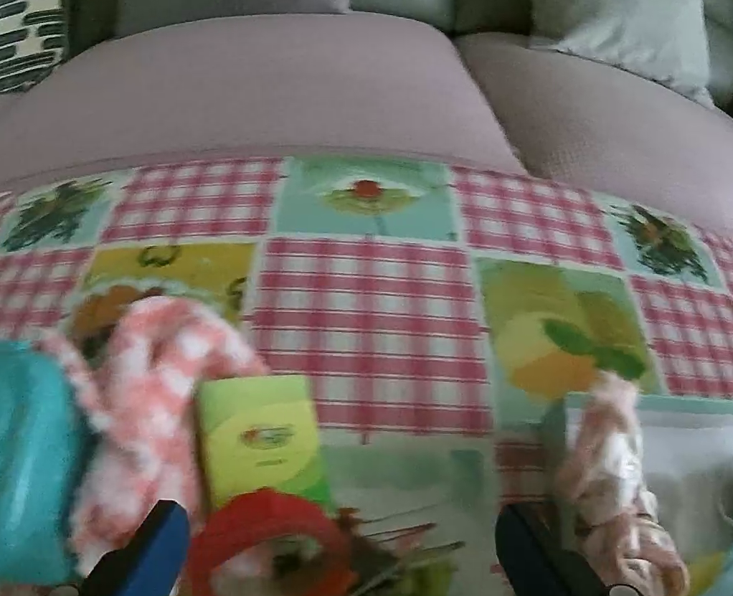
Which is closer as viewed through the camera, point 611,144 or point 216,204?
point 216,204

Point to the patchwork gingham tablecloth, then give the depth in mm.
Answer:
[369,319], 234 mm

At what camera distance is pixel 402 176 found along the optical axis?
31.5cm

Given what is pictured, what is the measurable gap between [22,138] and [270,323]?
1.534 feet

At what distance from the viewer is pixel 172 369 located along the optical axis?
15.0 cm

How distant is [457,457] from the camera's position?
0.19 metres

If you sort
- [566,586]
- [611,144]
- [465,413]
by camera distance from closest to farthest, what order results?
[566,586], [465,413], [611,144]

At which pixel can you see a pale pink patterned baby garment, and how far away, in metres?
(614, 483), 0.130 metres

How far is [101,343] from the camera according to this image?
8.47 inches

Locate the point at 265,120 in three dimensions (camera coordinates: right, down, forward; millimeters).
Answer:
(-89, -169, 379)

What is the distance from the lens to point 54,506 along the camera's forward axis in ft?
0.33

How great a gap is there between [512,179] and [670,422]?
0.21m

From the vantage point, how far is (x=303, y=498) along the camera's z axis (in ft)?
0.46

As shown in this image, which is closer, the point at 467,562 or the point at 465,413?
the point at 467,562

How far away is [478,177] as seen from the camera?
1.058ft

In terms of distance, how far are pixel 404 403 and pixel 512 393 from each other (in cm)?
5.7

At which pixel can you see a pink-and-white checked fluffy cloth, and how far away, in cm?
[155, 389], 14.0 cm

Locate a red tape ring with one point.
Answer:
[269, 561]

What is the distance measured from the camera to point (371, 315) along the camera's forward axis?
0.772ft

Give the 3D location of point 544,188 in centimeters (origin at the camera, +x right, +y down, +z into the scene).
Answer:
(13.9, -9.1, 32.4)

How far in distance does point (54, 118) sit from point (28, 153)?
7.7 cm

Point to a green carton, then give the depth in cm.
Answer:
(262, 440), 15.7 cm
